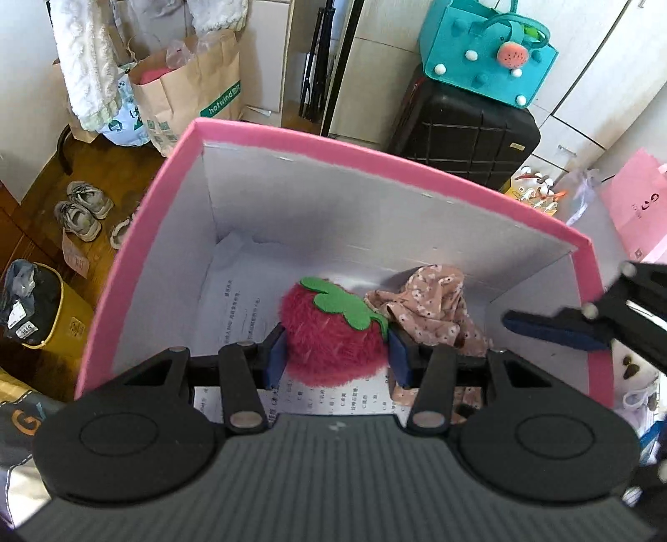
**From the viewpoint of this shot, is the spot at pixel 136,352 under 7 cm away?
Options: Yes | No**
No

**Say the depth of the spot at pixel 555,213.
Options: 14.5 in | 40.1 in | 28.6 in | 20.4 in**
40.1 in

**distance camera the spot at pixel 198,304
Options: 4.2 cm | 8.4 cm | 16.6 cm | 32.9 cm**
16.6 cm

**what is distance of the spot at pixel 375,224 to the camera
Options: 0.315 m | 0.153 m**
0.153 m

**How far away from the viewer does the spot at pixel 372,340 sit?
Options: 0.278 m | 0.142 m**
0.142 m

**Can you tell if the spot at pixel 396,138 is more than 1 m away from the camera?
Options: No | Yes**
No

